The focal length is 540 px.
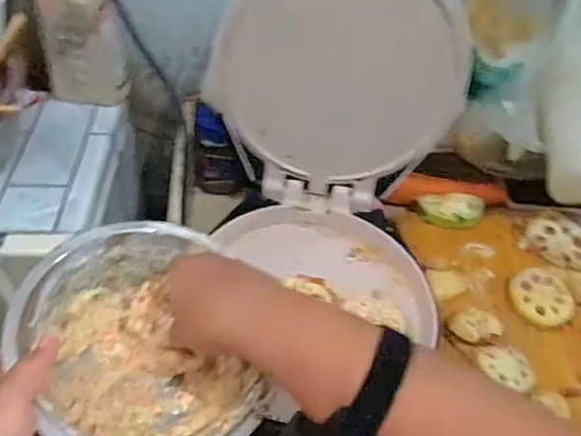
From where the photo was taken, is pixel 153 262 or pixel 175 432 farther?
pixel 153 262

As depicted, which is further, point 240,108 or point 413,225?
point 413,225

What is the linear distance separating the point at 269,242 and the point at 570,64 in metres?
0.40

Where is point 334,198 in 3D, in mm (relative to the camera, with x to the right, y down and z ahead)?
(55, -25, 688)

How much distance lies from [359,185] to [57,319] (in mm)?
384

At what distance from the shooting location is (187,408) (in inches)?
18.12

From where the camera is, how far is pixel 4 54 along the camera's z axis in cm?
61.4

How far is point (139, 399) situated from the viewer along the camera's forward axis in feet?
1.45

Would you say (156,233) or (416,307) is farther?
(416,307)

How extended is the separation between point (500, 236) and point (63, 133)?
0.58 m

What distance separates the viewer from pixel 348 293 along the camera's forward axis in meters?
0.60

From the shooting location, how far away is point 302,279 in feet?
2.02

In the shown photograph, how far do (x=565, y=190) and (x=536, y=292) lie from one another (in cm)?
12.8

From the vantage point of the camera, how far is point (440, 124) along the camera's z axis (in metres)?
0.64

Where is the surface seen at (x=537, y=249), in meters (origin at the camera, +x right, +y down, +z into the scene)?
(0.313, 0.040, 0.704)

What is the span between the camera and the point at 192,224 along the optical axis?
0.74m

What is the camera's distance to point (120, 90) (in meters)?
0.74

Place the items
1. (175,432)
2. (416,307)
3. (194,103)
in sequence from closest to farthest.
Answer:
(175,432)
(416,307)
(194,103)

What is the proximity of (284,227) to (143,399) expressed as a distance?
0.29m

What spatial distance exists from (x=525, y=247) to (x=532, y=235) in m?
0.02

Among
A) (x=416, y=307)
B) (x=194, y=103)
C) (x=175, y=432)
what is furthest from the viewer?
(x=194, y=103)

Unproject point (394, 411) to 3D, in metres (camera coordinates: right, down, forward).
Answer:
(0.081, 0.151, 0.427)

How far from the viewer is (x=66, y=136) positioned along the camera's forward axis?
0.69 m
